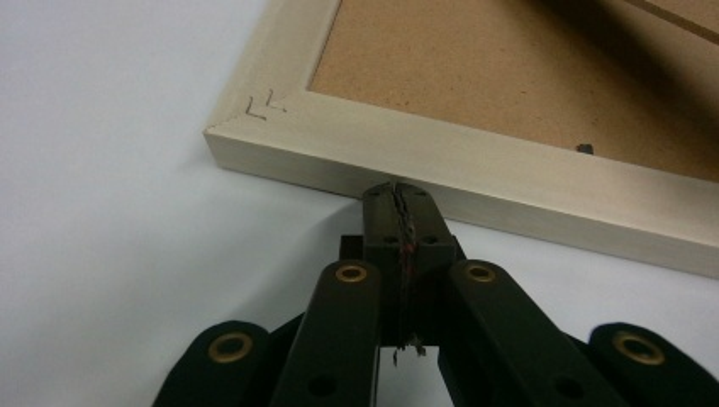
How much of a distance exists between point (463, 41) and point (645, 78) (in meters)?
0.10

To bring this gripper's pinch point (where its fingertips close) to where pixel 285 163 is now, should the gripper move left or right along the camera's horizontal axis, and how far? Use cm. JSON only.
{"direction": "left", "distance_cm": 3.8}

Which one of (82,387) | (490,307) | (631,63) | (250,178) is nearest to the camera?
(490,307)

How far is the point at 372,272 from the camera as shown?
0.07m

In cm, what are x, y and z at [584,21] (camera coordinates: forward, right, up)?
(21.9, 13.5, 11.0)

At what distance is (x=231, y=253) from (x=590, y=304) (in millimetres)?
144

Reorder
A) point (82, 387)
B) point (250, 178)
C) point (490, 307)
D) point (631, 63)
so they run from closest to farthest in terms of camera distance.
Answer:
point (490, 307), point (82, 387), point (250, 178), point (631, 63)

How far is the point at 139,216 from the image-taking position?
14.7 centimetres

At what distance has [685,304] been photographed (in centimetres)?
14.8

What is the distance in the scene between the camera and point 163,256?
14.0 cm

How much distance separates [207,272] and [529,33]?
208 mm

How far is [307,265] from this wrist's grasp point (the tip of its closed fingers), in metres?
0.05

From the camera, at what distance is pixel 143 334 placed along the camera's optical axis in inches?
5.03

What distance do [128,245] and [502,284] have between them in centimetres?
13.7

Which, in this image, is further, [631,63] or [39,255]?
[631,63]

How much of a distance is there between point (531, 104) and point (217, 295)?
16.7 centimetres

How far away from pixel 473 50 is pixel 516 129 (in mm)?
56

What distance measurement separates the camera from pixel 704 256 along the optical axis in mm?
135

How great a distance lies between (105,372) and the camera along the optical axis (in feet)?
0.40

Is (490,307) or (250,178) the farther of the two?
(250,178)

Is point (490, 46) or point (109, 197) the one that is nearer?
point (109, 197)

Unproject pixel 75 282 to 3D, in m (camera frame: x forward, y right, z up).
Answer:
(0.133, -0.104, -0.029)

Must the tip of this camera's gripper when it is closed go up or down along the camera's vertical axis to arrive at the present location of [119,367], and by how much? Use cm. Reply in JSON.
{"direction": "down", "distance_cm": 4.7}

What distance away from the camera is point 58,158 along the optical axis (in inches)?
6.12

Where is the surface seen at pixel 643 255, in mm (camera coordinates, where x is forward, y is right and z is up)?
(150, 117, -21)

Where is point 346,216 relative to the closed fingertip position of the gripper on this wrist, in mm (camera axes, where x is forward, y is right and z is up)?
(39, -15, 2)

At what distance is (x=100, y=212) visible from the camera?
147mm
